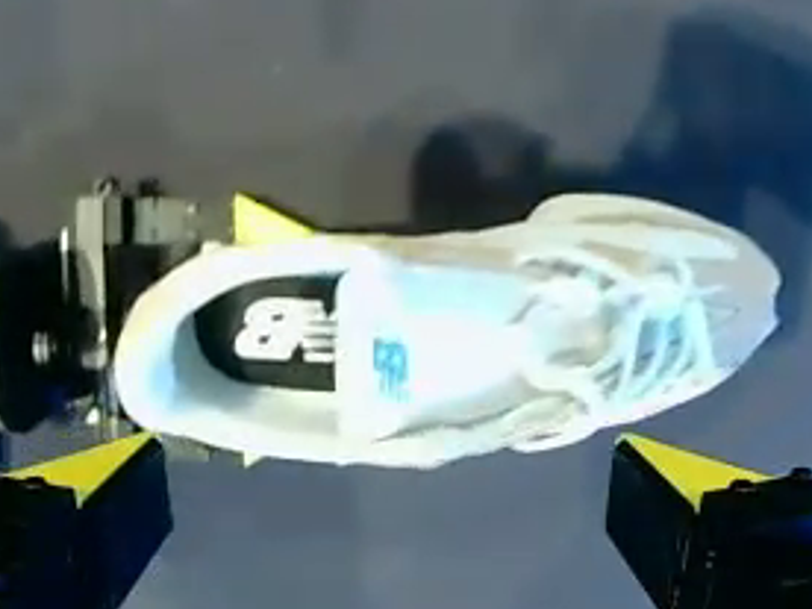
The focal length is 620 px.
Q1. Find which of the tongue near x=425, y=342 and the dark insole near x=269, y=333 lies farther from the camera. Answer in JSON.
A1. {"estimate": "dark insole"}

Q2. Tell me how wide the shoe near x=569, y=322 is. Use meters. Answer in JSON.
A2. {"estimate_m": 0.077}

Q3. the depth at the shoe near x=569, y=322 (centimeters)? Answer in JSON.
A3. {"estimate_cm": 21.7}

